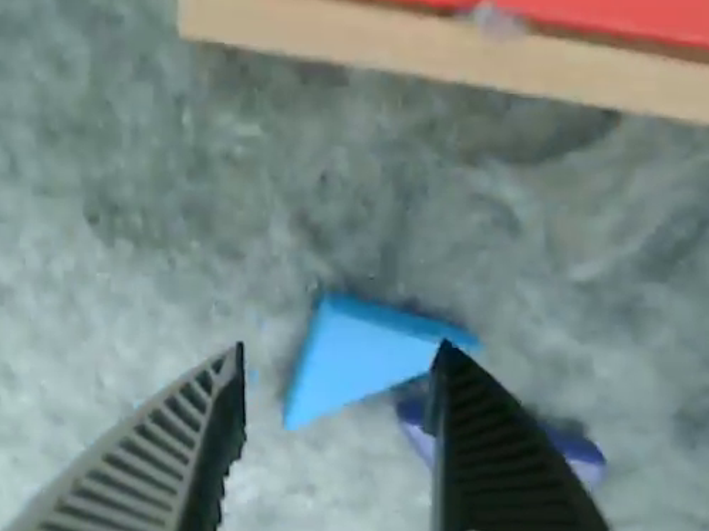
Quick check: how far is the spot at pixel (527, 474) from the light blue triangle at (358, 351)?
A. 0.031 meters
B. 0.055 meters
B
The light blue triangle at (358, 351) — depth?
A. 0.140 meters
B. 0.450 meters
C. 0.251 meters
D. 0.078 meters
A
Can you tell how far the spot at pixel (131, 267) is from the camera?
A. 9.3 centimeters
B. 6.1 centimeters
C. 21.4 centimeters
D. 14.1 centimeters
D
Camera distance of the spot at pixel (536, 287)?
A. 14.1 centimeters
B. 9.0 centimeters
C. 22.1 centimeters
A
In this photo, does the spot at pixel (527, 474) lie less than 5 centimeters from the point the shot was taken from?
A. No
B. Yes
A
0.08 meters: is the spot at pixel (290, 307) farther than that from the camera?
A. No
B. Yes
B
